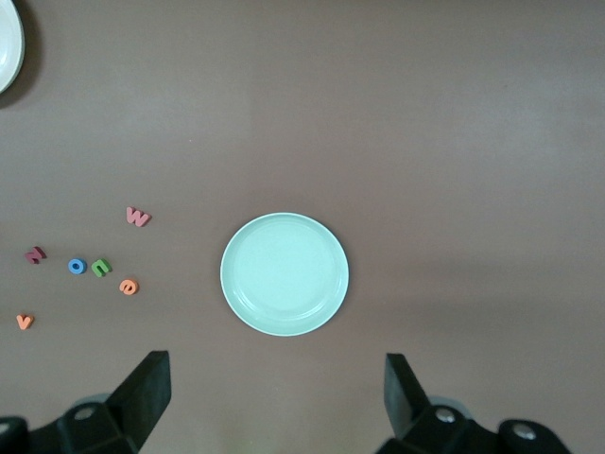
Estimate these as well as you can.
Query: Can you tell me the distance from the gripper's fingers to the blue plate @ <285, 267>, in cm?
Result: approx 42.0cm
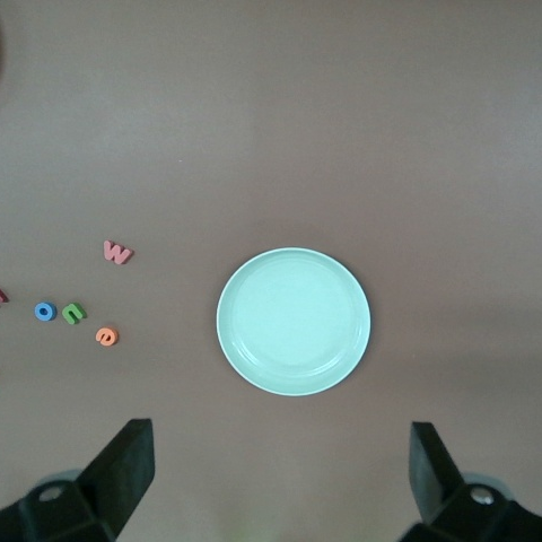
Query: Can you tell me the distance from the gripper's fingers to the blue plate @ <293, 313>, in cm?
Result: approx 41.7cm
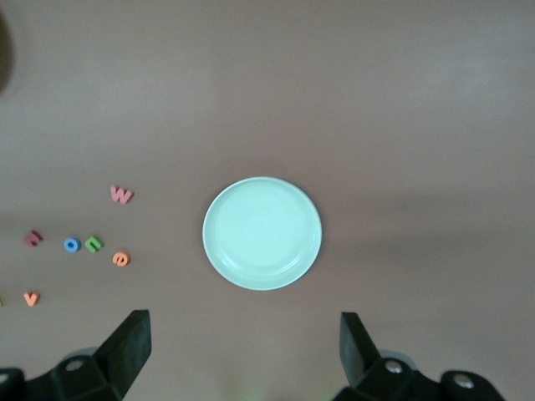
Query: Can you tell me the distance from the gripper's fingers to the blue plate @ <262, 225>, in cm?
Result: approx 39.3cm
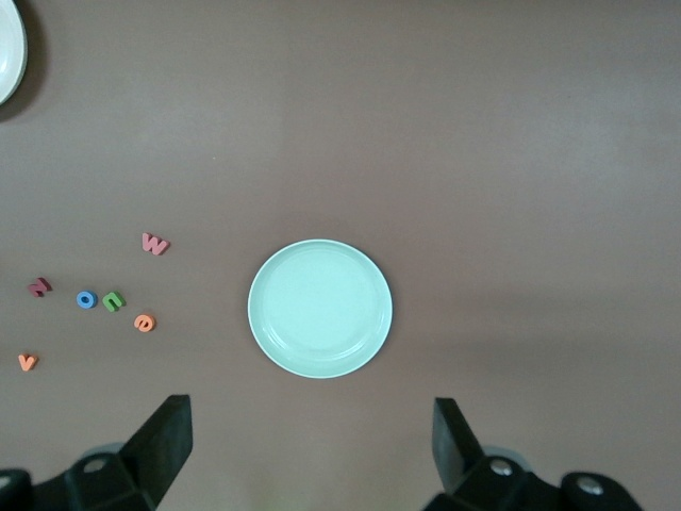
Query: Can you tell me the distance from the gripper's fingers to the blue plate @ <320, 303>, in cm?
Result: approx 42.1cm
